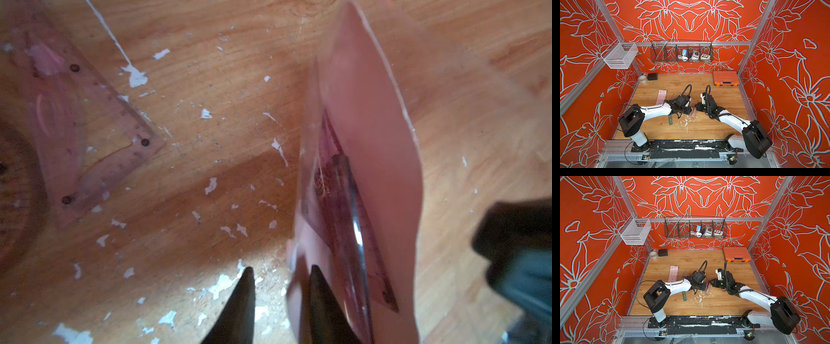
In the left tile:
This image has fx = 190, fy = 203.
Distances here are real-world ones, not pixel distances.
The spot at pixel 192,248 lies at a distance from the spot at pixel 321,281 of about 8 centimeters.
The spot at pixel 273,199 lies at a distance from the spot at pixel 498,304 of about 28 centimeters.
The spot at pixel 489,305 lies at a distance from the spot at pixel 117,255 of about 34 centimeters.
